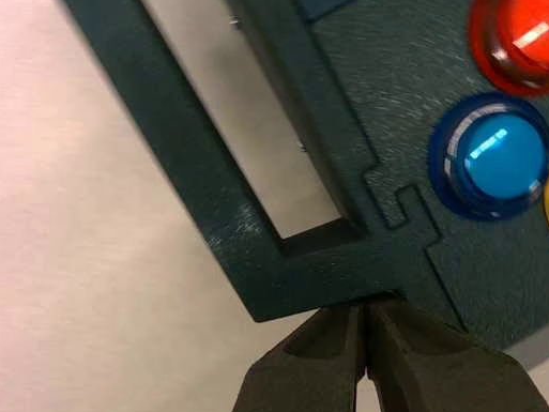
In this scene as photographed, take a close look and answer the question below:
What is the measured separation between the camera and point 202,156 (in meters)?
0.111

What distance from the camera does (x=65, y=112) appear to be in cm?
20.4

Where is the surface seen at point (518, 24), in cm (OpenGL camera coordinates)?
(5.9, 4.4, -10.7)

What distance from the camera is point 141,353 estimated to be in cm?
21.4

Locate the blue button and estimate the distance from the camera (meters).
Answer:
(493, 156), 0.109 meters

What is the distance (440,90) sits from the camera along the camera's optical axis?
11.4 centimetres

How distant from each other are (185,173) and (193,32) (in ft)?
0.360

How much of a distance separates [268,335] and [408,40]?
0.147m

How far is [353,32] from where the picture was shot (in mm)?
113

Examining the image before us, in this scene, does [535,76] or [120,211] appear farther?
[120,211]

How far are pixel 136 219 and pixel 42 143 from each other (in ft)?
0.159

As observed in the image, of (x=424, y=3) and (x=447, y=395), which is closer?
(x=447, y=395)

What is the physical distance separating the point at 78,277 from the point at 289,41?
0.150 m

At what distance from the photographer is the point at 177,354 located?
0.214 m

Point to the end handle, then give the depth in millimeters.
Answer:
(199, 167), 112 millimeters

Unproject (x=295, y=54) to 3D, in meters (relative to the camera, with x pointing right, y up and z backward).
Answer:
(0.005, 0.036, -0.112)

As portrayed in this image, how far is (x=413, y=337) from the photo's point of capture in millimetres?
93

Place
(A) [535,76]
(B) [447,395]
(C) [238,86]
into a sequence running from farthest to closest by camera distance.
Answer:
1. (C) [238,86]
2. (A) [535,76]
3. (B) [447,395]

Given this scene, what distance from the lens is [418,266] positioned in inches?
4.67
